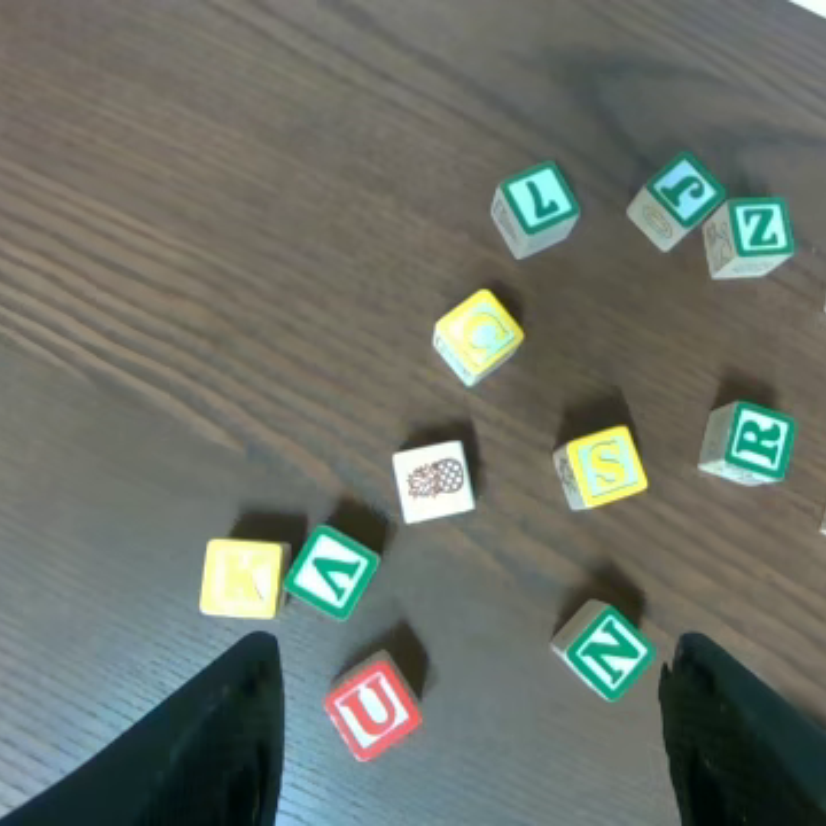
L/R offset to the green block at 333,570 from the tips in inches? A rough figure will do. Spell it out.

two inches left

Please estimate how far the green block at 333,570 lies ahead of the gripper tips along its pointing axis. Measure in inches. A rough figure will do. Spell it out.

seven inches

